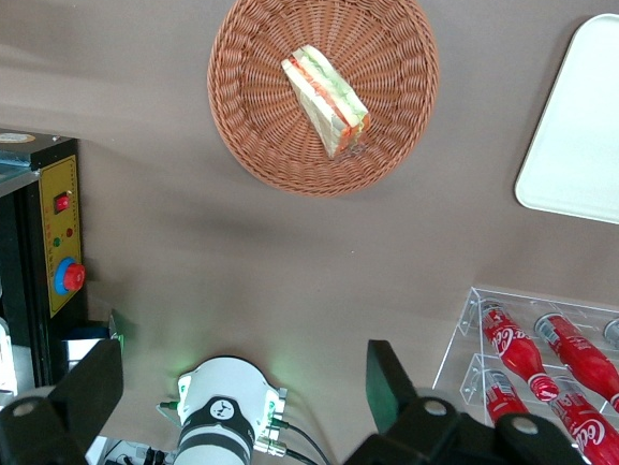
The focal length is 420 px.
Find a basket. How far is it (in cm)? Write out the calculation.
Position in the image: (254, 143)
Edges: (213, 48), (433, 103)
Size in pixels = √((433 - 213)² + (103 - 48)²) = 227 px
Actual size ≈ 28.7 cm
Depth = focal length × actual size / size in pixels = 420 × 28.7 / 227 = 53.1 cm
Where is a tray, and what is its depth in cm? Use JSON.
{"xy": [576, 143], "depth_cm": 58.3}
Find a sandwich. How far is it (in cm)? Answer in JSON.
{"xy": [325, 100], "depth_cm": 48.6}
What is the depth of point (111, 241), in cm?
69.0
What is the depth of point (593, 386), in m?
0.565
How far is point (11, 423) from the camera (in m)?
0.099
